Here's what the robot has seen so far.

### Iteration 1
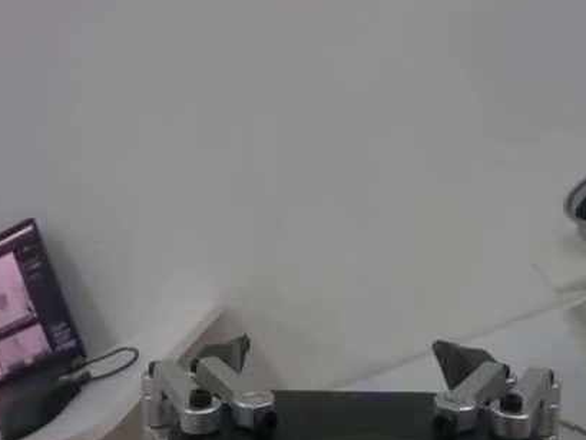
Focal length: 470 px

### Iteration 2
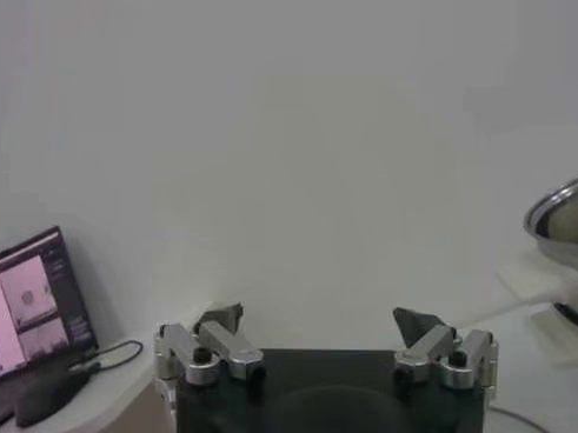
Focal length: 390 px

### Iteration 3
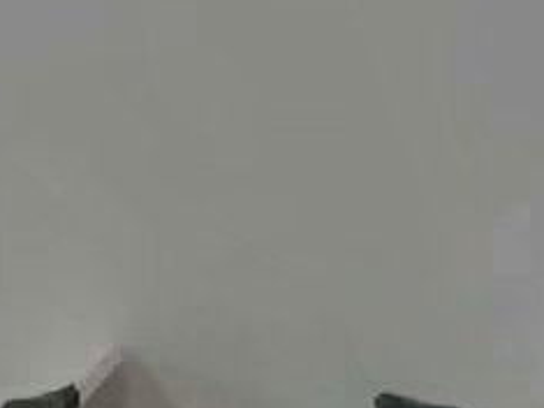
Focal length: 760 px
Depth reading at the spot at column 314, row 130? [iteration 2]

65.9 centimetres.

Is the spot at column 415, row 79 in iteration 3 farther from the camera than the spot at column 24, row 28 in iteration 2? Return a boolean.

False

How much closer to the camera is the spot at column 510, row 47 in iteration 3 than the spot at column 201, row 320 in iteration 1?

9.5 centimetres.

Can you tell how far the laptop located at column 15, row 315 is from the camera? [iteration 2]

81.0 centimetres.

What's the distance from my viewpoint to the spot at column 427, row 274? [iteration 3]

67.1 centimetres.

